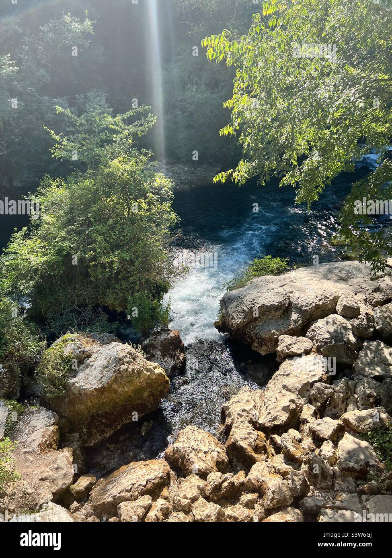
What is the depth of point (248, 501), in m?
5.422
